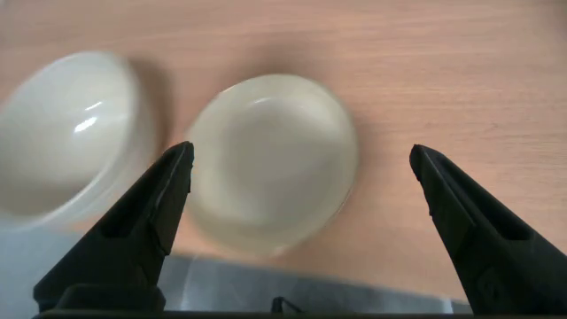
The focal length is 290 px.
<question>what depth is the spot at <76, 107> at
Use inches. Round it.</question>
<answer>11 in</answer>
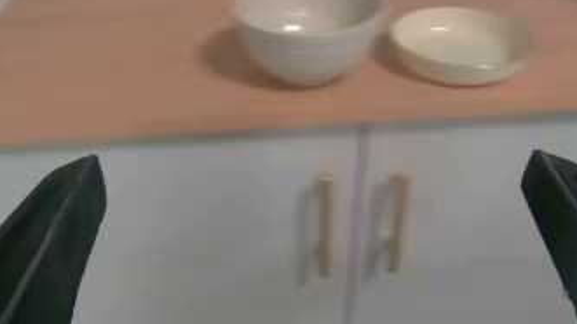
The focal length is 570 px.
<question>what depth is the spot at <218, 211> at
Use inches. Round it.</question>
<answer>23 in</answer>
